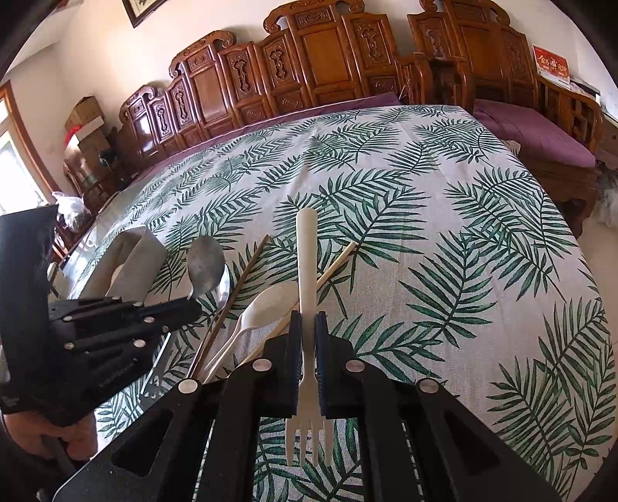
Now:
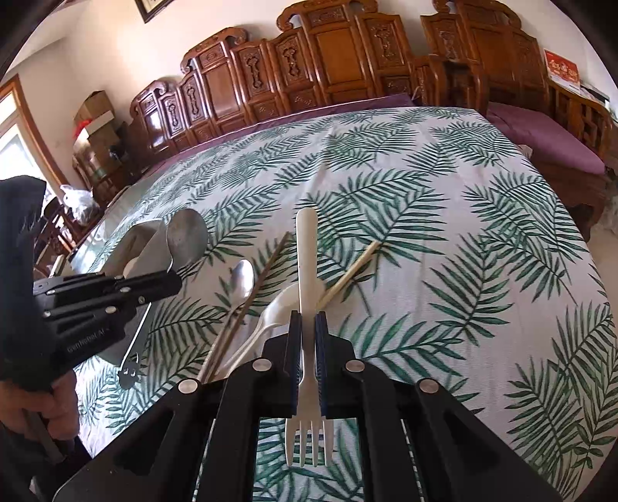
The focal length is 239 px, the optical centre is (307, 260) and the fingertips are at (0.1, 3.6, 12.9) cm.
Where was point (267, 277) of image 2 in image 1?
[246, 280]
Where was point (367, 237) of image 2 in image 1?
[344, 238]
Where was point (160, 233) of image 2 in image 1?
[145, 239]
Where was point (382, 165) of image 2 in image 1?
[363, 165]
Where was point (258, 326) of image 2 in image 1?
[236, 329]
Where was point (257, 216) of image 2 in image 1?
[238, 220]
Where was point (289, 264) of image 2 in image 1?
[267, 267]
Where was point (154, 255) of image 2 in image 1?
[140, 261]
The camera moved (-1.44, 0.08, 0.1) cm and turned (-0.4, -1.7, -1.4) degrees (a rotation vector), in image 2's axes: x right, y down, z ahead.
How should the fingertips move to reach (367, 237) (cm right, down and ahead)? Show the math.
Same point in image 1: (344, 238)
Lens distortion: small
Without the rotation = (344, 238) rotated by (0.4, 1.7, 1.4) degrees = (352, 237)
Shift in x = 352 - 367 = -15 px
Pixels from centre = 352 - 307 = 45 px
Depth = (focal length × move right - pixels from centre × move ahead) / shift = (239 × (-1.44) - 45 × 0.1) / (-15) = (-344.16 - 4.5) / (-15) = -348.66 / (-15) = 23.2 cm
Right of the camera = (x - centre x) × depth / focal length = (367 - 307) × 23.2 / 239 = 5.8 cm
Down from the camera = (y - centre y) × depth / focal length = (237 - 260) × 23.2 / 239 = -2.2 cm
From the fingertips = (right, down, depth) - fingertips = (5.8, -2.2, 23.2) - (0.1, 3.6, 12.9) = (5.7, -5.8, 10.3) cm
Between the fingers? no
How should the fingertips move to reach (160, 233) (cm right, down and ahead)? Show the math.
Same point in image 1: (145, 239)
Lens distortion: too large to triangulate
Depth by eye ≈ 26.6 cm
Right of the camera ≈ -19.1 cm
Down from the camera ≈ -3.6 cm
From the fingertips = (right, down, depth) - fingertips = (-19.1, -3.6, 26.6) - (0.1, 3.6, 12.9) = (-19.2, -7.2, 13.7) cm
Between the fingers? no
